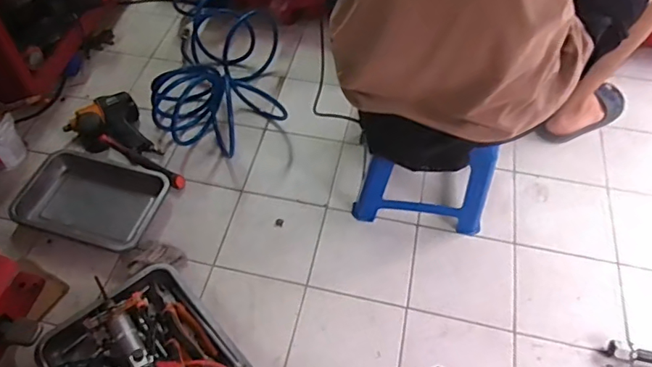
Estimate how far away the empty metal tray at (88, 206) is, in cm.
113.0
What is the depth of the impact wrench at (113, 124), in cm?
123.4
